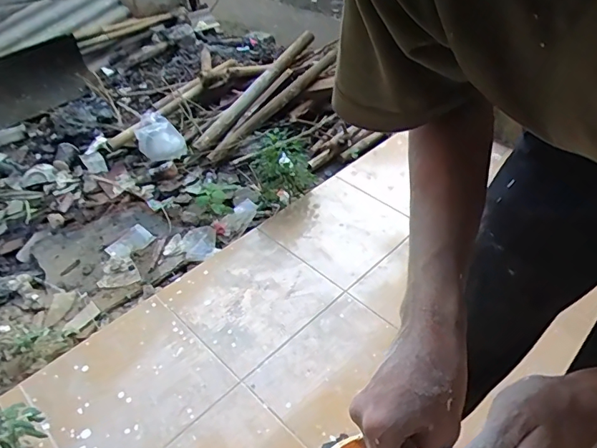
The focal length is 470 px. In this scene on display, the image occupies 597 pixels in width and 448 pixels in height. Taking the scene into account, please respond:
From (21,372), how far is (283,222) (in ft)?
2.912

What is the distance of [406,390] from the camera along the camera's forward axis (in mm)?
313

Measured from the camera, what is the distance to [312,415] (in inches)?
43.61

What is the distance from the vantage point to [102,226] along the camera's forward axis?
1.589 m

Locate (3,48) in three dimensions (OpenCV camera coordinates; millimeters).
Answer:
(-1334, -794, 2106)

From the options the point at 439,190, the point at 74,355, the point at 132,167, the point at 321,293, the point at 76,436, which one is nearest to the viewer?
the point at 439,190

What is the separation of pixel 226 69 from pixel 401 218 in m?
1.100

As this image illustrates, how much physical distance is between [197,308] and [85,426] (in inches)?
15.47

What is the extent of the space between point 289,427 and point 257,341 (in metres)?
0.244

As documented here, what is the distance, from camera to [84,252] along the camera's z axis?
4.943 ft

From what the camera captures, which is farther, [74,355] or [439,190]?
[74,355]

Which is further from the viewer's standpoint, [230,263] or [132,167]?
[132,167]

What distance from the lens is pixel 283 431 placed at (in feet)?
3.546

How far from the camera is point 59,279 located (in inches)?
56.44

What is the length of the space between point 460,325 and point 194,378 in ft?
3.186

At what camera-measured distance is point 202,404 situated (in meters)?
1.124

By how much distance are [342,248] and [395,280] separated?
21.2cm

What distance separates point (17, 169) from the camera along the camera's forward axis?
173.4cm

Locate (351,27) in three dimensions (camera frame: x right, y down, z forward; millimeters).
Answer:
(38, -141, 335)

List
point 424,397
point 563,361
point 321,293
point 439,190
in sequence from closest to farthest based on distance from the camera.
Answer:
point 424,397 < point 439,190 < point 563,361 < point 321,293

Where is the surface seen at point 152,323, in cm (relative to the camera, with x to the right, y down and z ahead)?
(-40.2, 27.4, 128.1)

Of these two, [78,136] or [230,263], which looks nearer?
[230,263]

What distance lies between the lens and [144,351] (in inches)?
48.27
